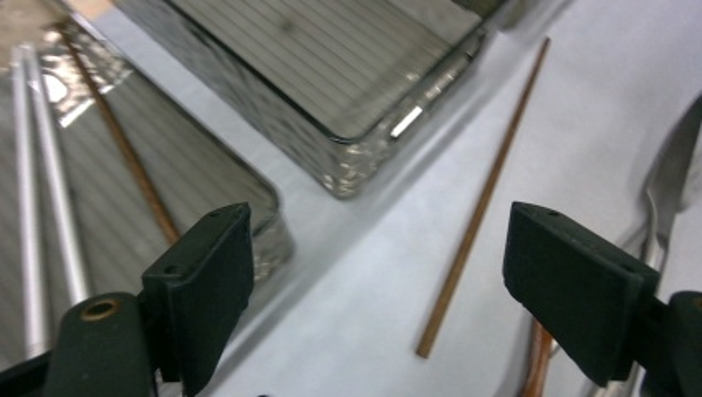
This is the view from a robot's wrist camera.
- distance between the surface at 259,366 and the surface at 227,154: 12.4 centimeters
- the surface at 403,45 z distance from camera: 26.8 centimeters
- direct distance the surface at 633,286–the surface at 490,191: 17.5 centimeters
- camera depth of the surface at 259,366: 19.2 centimeters
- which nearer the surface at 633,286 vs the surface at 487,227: the surface at 633,286
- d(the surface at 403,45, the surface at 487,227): 14.7 centimeters
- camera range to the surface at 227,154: 22.1 centimeters
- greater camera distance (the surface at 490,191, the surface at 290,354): the surface at 490,191
